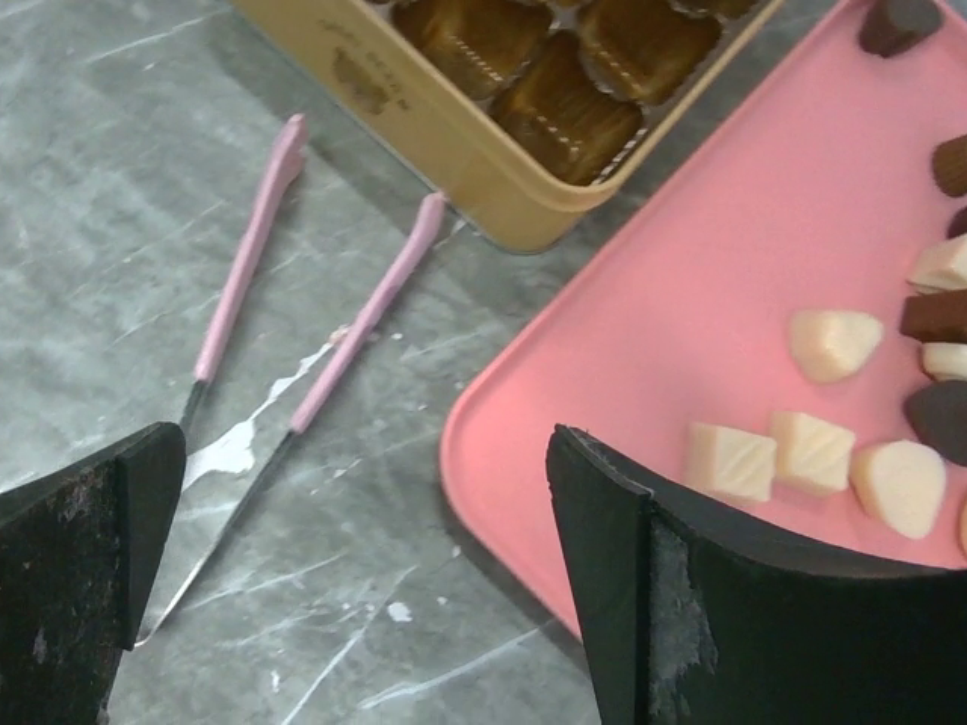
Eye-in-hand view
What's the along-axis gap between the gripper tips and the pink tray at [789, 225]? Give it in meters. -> Approx. 0.133 m.
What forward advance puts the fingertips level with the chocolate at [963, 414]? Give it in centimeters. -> 6.0 cm.
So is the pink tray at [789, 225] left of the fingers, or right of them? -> Right, that's it.
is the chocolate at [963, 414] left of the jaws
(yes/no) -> no
